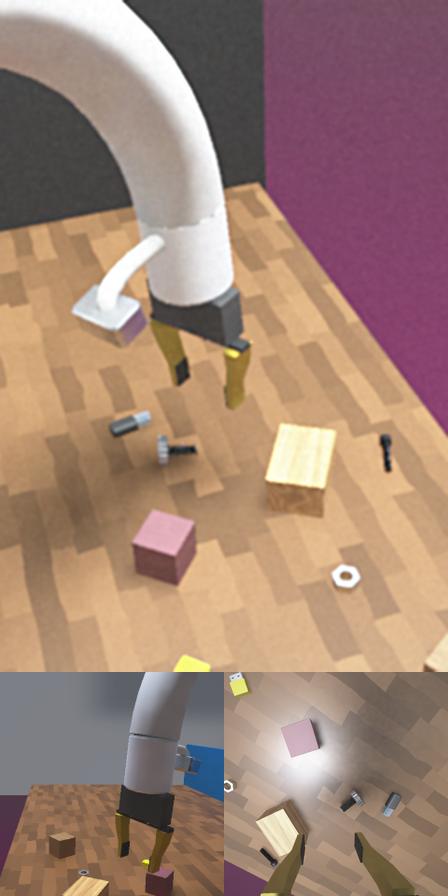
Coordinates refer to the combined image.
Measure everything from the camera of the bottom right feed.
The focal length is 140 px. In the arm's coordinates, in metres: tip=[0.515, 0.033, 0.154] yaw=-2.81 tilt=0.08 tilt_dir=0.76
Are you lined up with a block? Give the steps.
Block: at (282, 827)
Where the gripper would land: (328, 803)
Offset right in the image ≈ -0.072 m
Offset up in the image ≈ -0.023 m
Image right, in the arm's axes = (cos(yaw), sin(yaw)) = (cos(-2.81), sin(-2.81)) = (-0.946, -0.326)
Image up, in the arm's axes = (-sin(yaw), cos(yaw)) = (0.326, -0.946)
Move = offset right × image right + offset up × image up = -0.072 × (-0.946, -0.326) + (-0.023) × (0.326, -0.946) = (0.061, 0.045) m
Goal = tip + move = (0.515, 0.033) + (0.061, 0.045) = (0.576, 0.078) m
Distance to move = √(0.061² + 0.045²) = 0.076 m
Lined up (within 0.02 m)? 0.076 ≥ 0.02, so no
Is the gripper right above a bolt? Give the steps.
Bolt: at (352, 801)
Where the gripper would land: (328, 803)
Offset right in the image ≈ 0.038 m
Offset up in the image ≈ 0.011 m
Image right, in the arm's axes = (cos(yaw), sin(yaw)) = (cos(-2.81), sin(-2.81)) = (-0.946, -0.326)
Image up, in the arm's axes = (-sin(yaw), cos(yaw)) = (0.326, -0.946)
Move = offset right × image right + offset up × image up = 0.038 × (-0.946, -0.326) + 0.011 × (0.326, -0.946) = (-0.032, -0.023) m
Goal = tip + move = (0.515, 0.033) + (-0.032, -0.023) = (0.483, 0.010) m
Distance to move = √((-0.032)² + (-0.023)²) = 0.039 m
Lined up (within 0.02 m)? 0.039 ≥ 0.02, so no
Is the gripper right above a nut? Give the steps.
Nut: at (226, 786)
Where the gripper would land: (328, 803)
Offset right in the image ≈ -0.176 m
Offset up in the image ≈ 0.034 m
Image right, in the arm's axes = (cos(yaw), sin(yaw)) = (cos(-2.81), sin(-2.81)) = (-0.946, -0.326)
Image up, in the arm's axes = (-sin(yaw), cos(yaw)) = (0.326, -0.946)
Move = offset right × image right + offset up × image up = -0.176 × (-0.946, -0.326) + 0.034 × (0.326, -0.946) = (0.178, 0.025) m
Goal = tip + move = (0.515, 0.033) + (0.178, 0.025) = (0.693, 0.058) m
Distance to move = √(0.178² + 0.025²) = 0.180 m
Lined up (within 0.02 m)? 0.180 ≥ 0.02, so no
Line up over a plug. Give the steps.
Plug: at (391, 804)
Where the gripper would land: (328, 803)
Offset right in the image ≈ 0.102 m
Offset up in the image ≈ 0.003 m
Image right, in the arm's axes = (cos(yaw), sin(yaw)) = (cos(-2.81), sin(-2.81)) = (-0.946, -0.326)
Image up, in the arm's axes = (-sin(yaw), cos(yaw)) = (0.326, -0.946)
Move = offset right × image right + offset up × image up = 0.102 × (-0.946, -0.326) + 0.003 × (0.326, -0.946) = (-0.096, -0.036) m
Goal = tip + move = (0.515, 0.033) + (-0.096, -0.036) = (0.419, -0.003) m
Distance to move = √((-0.096)² + (-0.036)²) = 0.103 m
Lined up already (within 0.02 m)? 0.103 ≥ 0.02, so no
